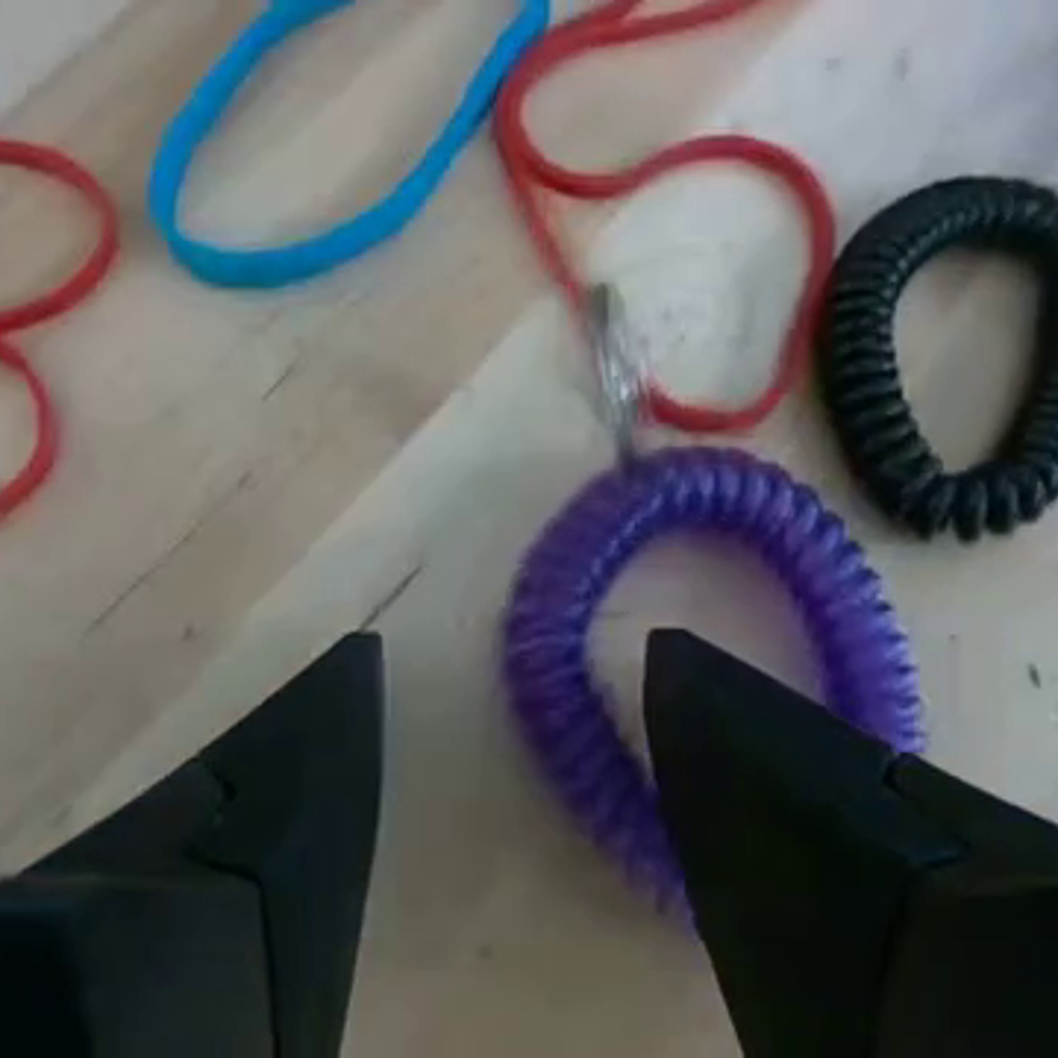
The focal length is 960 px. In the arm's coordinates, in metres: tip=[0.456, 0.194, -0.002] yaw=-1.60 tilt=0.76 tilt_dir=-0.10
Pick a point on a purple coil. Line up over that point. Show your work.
Purple coil: at (689, 489)
Going straight down, the gripper lands at: (534, 685)
Error right in the image ≈ 0.019 m
Error up in the image ≈ 0.024 m
Image right, in the arm's axes = (cos(yaw), sin(yaw)) = (cos(-1.60), sin(-1.60)) = (-0.029, -1.000)
Image up, in the arm's axes = (-sin(yaw), cos(yaw)) = (1.000, -0.029)
Move = error right × image right + error up × image up = 0.019 × (-0.029, -1.000) + 0.024 × (1.000, -0.029) = (0.023, -0.020) m
Goal = tip + move = (0.456, 0.194) + (0.023, -0.020) = (0.479, 0.174) m
Length of the move = √(0.023² + (-0.020)²) = 0.030 m
Already lined up (within 0.02 m)? 0.030 ≥ 0.02, so no
